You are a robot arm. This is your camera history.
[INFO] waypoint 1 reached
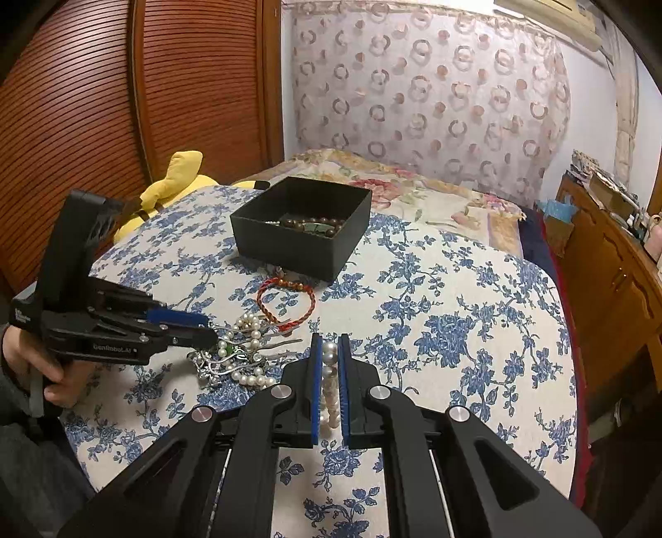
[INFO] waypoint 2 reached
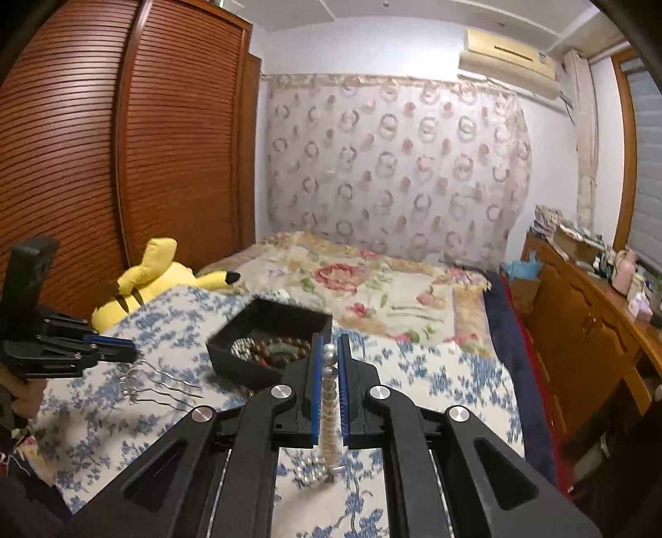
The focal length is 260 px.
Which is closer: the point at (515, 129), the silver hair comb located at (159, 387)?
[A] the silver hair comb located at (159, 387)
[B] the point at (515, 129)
A

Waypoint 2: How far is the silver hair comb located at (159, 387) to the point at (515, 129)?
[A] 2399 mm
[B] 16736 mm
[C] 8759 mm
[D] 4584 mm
A

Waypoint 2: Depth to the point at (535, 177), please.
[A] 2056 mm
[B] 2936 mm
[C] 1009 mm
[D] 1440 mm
D

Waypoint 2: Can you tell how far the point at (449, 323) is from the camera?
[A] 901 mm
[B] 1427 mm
A

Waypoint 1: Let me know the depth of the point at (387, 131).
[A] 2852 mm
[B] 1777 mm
B

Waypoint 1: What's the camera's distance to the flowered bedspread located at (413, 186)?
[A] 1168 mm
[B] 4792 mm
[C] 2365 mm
A

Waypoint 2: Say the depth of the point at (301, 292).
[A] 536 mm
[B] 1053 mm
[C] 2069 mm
B

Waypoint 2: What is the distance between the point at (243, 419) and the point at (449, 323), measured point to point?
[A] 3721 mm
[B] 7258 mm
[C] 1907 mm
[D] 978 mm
D

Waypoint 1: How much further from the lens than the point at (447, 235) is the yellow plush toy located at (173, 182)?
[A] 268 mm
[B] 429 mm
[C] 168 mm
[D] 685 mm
A

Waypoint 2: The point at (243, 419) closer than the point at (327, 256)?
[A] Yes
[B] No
A

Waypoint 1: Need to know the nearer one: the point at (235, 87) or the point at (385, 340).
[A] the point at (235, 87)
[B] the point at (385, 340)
B

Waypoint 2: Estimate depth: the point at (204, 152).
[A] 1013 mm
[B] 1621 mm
A

